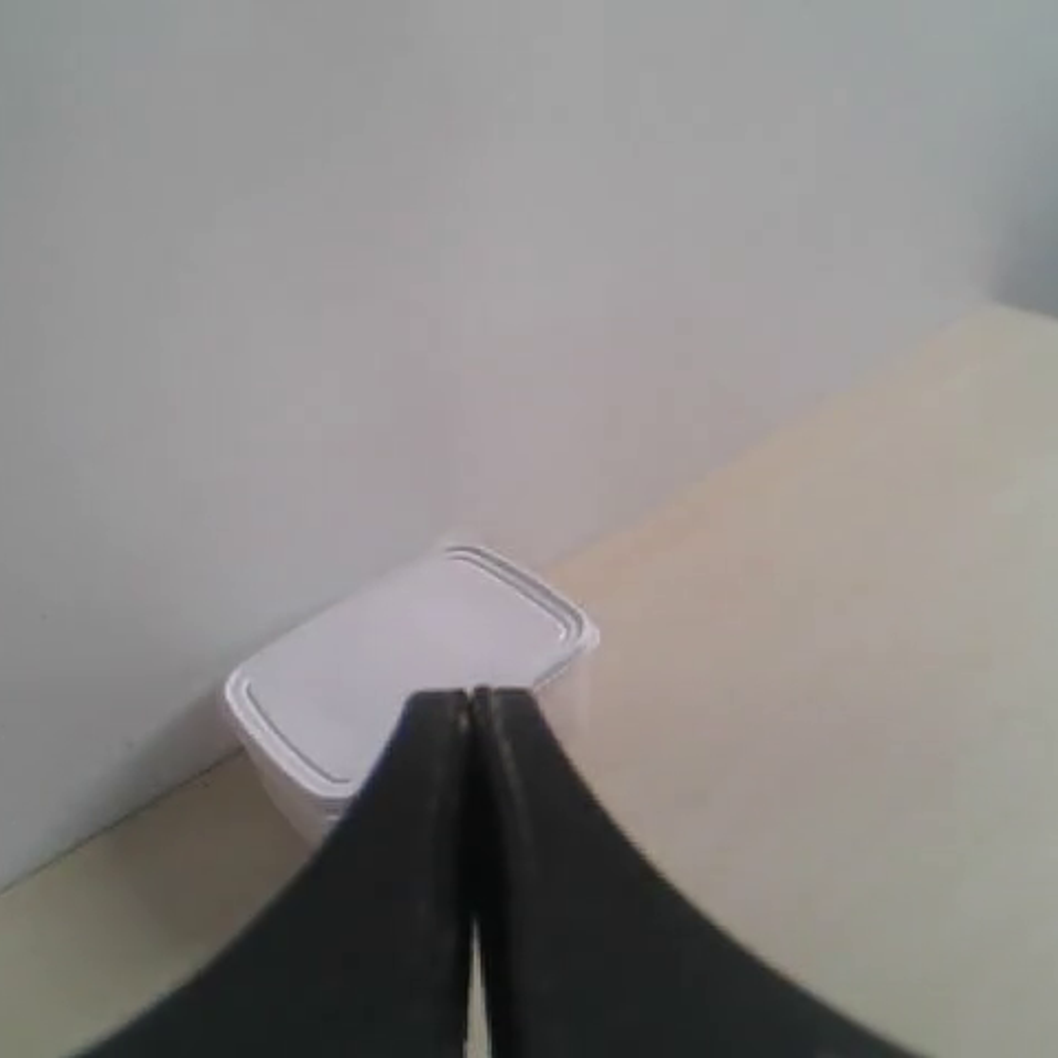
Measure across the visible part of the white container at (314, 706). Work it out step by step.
Actual size ≈ 19.0 cm
Edges: (249, 754), (580, 612)
Size in the image = sqrt((580 - 249)^2 + (754 - 612)^2) = 360 px
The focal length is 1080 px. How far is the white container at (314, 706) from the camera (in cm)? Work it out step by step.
Distance from the camera = focal length * actual size / size in the image = 1080 * 19.0 / 360 = 57.0 cm
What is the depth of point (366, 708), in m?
0.56
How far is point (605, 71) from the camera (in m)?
0.57
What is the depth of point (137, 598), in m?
0.55
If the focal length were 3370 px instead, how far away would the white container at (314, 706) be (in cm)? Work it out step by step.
Distance from the camera = focal length * actual size / size in the image = 3370 * 19.0 / 360 = 177.9 cm
